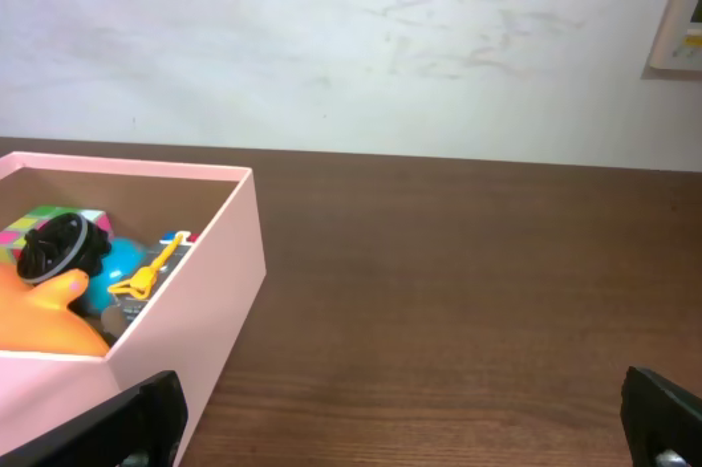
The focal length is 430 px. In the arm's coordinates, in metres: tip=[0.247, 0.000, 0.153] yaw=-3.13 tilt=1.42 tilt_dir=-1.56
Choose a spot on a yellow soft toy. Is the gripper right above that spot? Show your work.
Yellow soft toy: pixel (25, 320)
Where the gripper would land: below the image
Error right in the image ≈ -0.200 m
Error up in the image ≈ 0.111 m
Image right, in the arm's axes = (cos(yaw), sin(yaw)) = (cos(-3.13), sin(-3.13)) = (-1.000, -0.012)
Image up, in the arm's axes = (-sin(yaw), cos(yaw)) = (0.012, -1.000)
Move = error right * image right + error up * image up = -0.200 * (-1.000, -0.012) + 0.111 * (0.012, -1.000) = (0.201, -0.109) m
Goal = tip + move = (0.247, 0.000) + (0.201, -0.109) = (0.448, -0.109) m
Length of the move = sqrt(0.201^2 + (-0.109)^2) = 0.229 m
Lined up (within 0.02 m)? 0.229 >= 0.02, so no
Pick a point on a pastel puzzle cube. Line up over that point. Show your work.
Pastel puzzle cube: pixel (4, 246)
Where the gripper would land: below the image
Error right in the image ≈ -0.271 m
Error up in the image ≈ 0.186 m
Image right, in the arm's axes = (cos(yaw), sin(yaw)) = (cos(-3.13), sin(-3.13)) = (-1.000, -0.012)
Image up, in the arm's axes = (-sin(yaw), cos(yaw)) = (0.012, -1.000)
Move = error right * image right + error up * image up = -0.271 * (-1.000, -0.012) + 0.186 * (0.012, -1.000) = (0.273, -0.183) m
Goal = tip + move = (0.247, 0.000) + (0.273, -0.183) = (0.520, -0.183) m
Length of the move = sqrt(0.273^2 + (-0.183)^2) = 0.329 m
Lined up already (within 0.02 m)? 0.329 >= 0.02, so no
